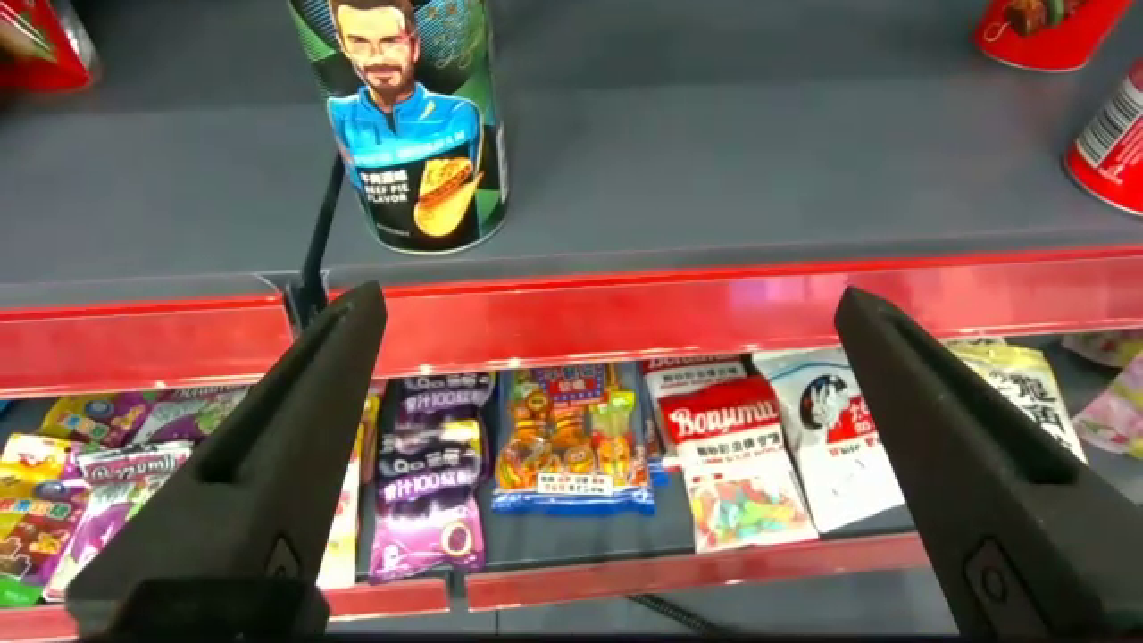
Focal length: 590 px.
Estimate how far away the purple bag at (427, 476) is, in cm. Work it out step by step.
Real size ≈ 10.1 cm
Edges: (379, 474), (477, 480)
Size in the image = sqrt((477 - 379)^2 + (480 - 474)^2) = 98 px
Distance = focal length * real size / size in the image = 590 * 10.1 / 98 = 60.8 cm
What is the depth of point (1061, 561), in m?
0.069
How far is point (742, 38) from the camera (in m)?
0.372
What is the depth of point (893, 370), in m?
0.107
